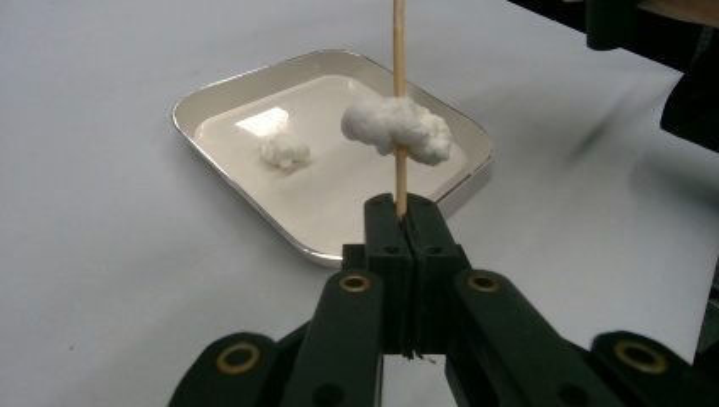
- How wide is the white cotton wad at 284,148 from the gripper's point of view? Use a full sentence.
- A gripper closing on the white cotton wad at 284,148 needs an opening of about 0.027 metres.
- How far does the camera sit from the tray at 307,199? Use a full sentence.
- The picture puts the tray at 307,199 at a depth of 0.197 metres.
